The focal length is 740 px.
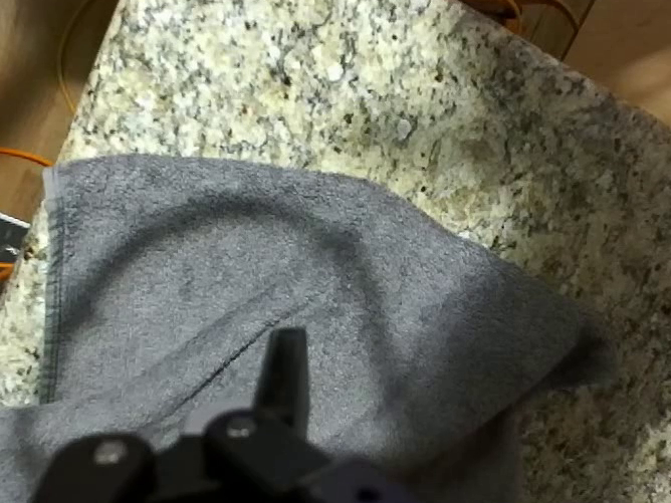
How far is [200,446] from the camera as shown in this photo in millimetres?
118

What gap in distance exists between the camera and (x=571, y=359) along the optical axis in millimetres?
503

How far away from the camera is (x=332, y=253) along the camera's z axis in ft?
1.576

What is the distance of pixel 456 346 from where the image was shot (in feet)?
1.595

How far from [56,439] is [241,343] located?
13.1 cm

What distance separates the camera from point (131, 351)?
0.473 metres

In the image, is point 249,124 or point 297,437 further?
point 249,124

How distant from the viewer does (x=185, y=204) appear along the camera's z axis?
454 millimetres

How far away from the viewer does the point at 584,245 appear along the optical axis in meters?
0.515

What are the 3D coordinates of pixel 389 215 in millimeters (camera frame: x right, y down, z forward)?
(35, -23, 480)

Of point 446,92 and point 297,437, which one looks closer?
point 297,437

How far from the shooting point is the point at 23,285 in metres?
0.460

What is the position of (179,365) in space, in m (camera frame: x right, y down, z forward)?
(-0.100, 0.074, 0.479)

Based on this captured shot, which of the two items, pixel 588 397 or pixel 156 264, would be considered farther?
pixel 588 397

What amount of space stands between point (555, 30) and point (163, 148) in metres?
1.134

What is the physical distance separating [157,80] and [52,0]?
1.006m

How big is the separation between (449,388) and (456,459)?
0.060 m

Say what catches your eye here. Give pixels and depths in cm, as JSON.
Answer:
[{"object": "granite worktop", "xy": [289, 32], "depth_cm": 44.3}, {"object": "grey towel", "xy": [229, 272], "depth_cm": 47.1}]
